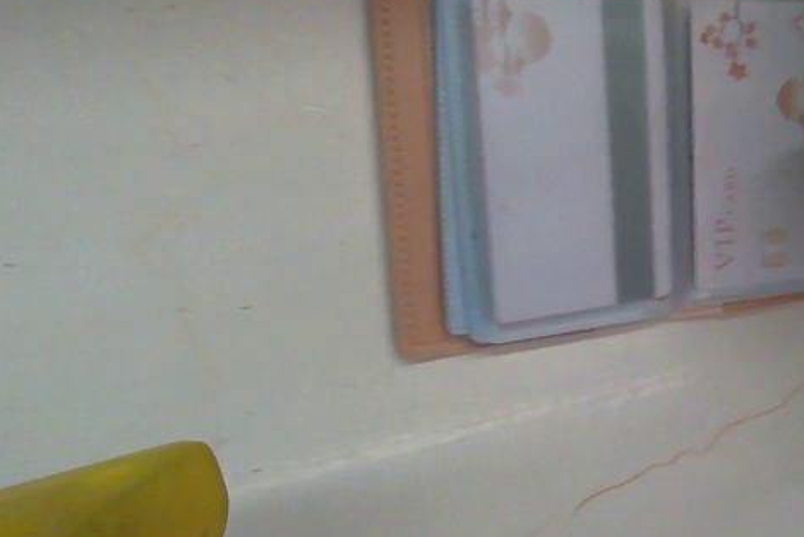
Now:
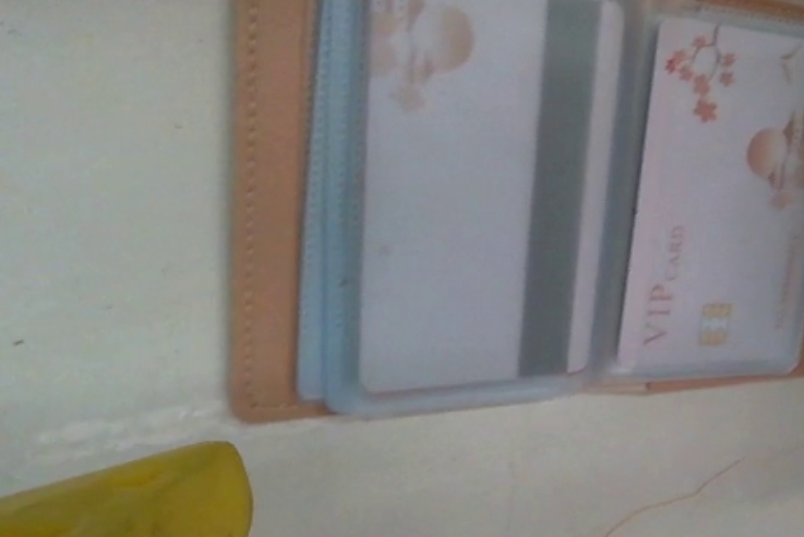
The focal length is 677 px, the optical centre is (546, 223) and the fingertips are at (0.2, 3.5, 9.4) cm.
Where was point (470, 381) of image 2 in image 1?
[580, 309]
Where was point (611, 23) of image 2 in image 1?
[652, 10]
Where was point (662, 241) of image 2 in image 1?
[718, 181]
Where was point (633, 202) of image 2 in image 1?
[690, 152]
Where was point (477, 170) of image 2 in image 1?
[565, 137]
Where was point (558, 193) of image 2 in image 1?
[629, 149]
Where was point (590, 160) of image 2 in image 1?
[651, 120]
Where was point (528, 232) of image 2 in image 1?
[610, 183]
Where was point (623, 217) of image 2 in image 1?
[683, 165]
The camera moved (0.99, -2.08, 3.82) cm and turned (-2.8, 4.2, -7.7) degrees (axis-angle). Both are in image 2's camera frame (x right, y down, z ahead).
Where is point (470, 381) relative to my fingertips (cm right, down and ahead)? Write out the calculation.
In image 1: (580, 309)
Lens distortion: small
With the camera's turn undone = (580, 309) rotated by (2.8, -4.2, 7.7) degrees = (521, 276)
Disparity in y = 276 - 381 = -105 px
Pixels from centre = 276 - 223 = 53 px
Depth = (focal length · move down - pixels from centre · move ahead) / disparity = (677 · (-2.08) - 53 · 3.82) / (-105) = (-1408.16 - 202.46) / (-105) = -1610.62 / (-105) = 15.3 cm
Right of the camera = (x - centre x) · depth / focal length = (470 - 546) · 15.3 / 677 = -1.7 cm
Down from the camera = (y - centre y) · depth / focal length = (381 - 223) · 15.3 / 677 = 3.6 cm
Offset = (right, down, depth) - fingertips = (-1.7, 3.6, 15.3) - (0.2, 3.5, 9.4) = (-1.9, 0.1, 5.9) cm
If I closed now, would that point be between the fingertips? no
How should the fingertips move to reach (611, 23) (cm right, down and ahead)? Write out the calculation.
In image 1: (652, 10)
Lens distortion: small
With the camera's turn undone = (652, 10) rotated by (2.8, -4.2, 7.7) degrees = (633, -11)
Disparity in y = -11 - 23 = -34 px
Pixels from centre = -11 - 223 = -234 px
Depth = (focal length · move down - pixels from centre · move ahead) / disparity = (677 · (-2.08) - (-234) · 3.82) / (-34) = (-1408.16 - (-893.88)) / (-34) = -514.28 / (-34) = 15.1 cm
Right of the camera = (x - centre x) · depth / focal length = (611 - 546) · 15.1 / 677 = 1.4 cm
Down from the camera = (y - centre y) · depth / focal length = (23 - 223) · 15.1 / 677 = -4.5 cm
Offset = (right, down, depth) - fingertips = (1.4, -4.5, 15.1) - (0.2, 3.5, 9.4) = (1.2, -8.0, 5.7) cm
If I closed now, would that point be between the fingertips? no
